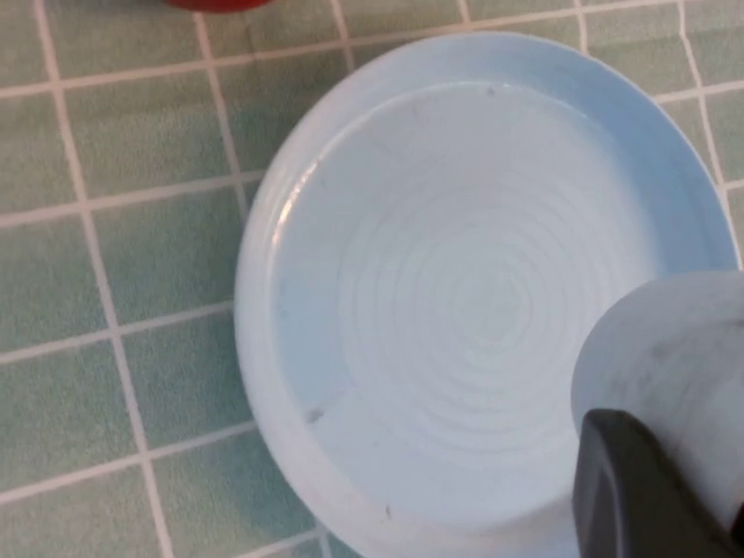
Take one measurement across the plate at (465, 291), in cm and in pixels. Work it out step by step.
Real size ≈ 21.0 cm
Edges: (329, 529), (590, 59)
Size in the image = √((590 - 329)² + (529 - 59)²) = 538 px
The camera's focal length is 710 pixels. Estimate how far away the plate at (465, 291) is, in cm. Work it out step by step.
Distance = focal length · real size / size in the image = 710 · 21.0 / 538 = 27.7 cm
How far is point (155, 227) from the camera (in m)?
0.259
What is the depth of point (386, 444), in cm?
26.5
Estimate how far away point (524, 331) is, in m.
0.288
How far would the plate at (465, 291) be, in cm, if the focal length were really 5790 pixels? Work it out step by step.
Distance = focal length · real size / size in the image = 5790 · 21.0 / 538 = 226.0 cm
